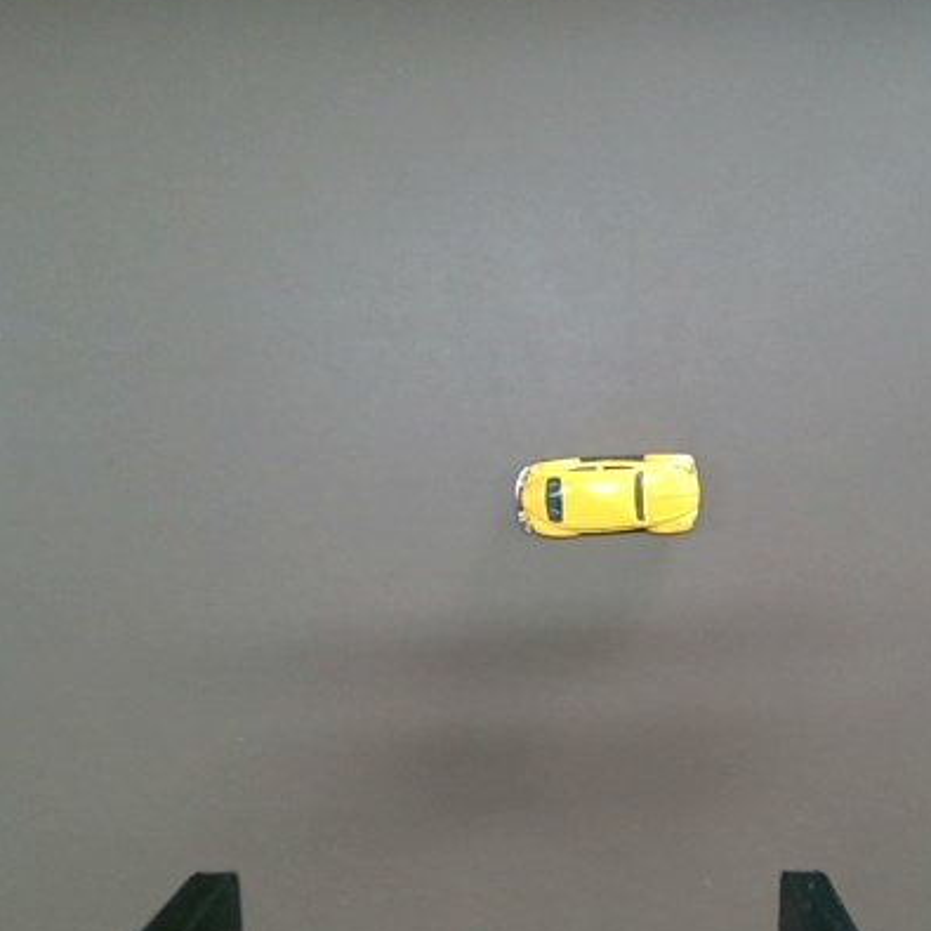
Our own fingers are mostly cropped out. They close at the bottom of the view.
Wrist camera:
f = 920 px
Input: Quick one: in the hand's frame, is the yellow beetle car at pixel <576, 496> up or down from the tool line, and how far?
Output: 5.6 centimetres up
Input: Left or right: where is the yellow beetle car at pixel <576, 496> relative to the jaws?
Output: right
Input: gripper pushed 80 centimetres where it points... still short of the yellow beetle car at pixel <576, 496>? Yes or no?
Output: No
